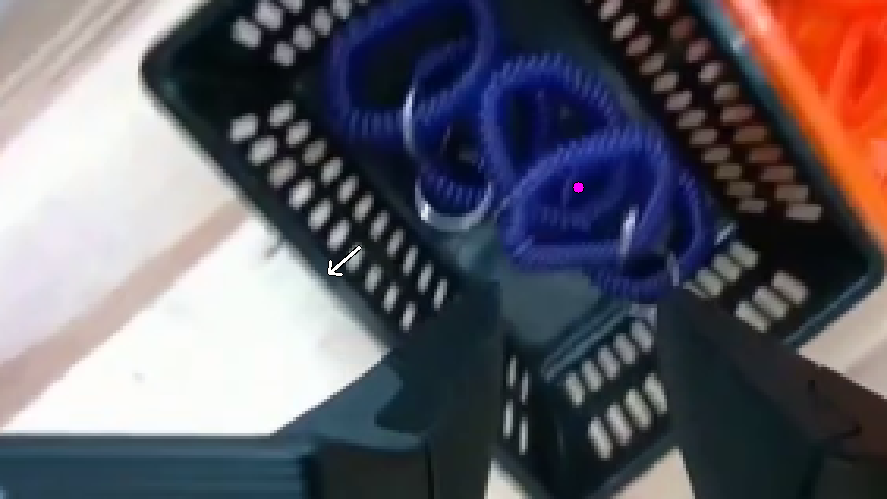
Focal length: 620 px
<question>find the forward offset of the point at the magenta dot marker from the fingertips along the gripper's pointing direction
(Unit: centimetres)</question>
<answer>6.9 centimeters</answer>
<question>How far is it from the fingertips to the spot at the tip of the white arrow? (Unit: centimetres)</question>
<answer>6.7 centimeters</answer>
